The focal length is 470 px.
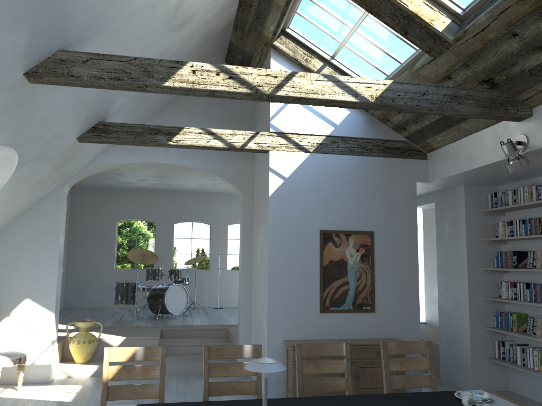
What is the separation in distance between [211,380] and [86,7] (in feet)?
16.5

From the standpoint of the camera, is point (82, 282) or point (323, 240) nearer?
point (323, 240)

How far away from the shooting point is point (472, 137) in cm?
547

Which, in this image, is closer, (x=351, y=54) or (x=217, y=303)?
(x=351, y=54)

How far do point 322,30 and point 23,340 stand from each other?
18.6 feet

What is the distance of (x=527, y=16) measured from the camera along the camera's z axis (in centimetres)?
367

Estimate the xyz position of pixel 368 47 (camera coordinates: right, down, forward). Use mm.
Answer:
(1164, -1858, 5594)

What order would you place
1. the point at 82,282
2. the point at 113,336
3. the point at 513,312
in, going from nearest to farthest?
the point at 513,312 < the point at 113,336 < the point at 82,282

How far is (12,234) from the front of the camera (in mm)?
6493

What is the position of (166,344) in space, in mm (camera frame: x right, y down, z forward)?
(-1699, 2301, 7629)

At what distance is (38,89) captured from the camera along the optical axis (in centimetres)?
403

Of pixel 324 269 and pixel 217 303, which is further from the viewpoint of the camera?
pixel 217 303

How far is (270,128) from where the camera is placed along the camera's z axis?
6.07 m

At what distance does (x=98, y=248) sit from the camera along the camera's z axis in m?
11.6

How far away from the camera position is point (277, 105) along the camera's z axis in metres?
6.12

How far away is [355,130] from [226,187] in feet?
18.5

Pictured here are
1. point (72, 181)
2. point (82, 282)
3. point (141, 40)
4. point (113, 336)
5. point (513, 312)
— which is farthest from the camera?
point (82, 282)

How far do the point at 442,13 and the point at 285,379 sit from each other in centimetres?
437

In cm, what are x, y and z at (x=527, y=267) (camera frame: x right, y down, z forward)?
(315, 79, 575)

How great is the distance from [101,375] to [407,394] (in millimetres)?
4944

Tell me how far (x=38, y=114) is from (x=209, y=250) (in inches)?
318

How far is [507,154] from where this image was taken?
462 cm

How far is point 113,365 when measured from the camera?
678cm
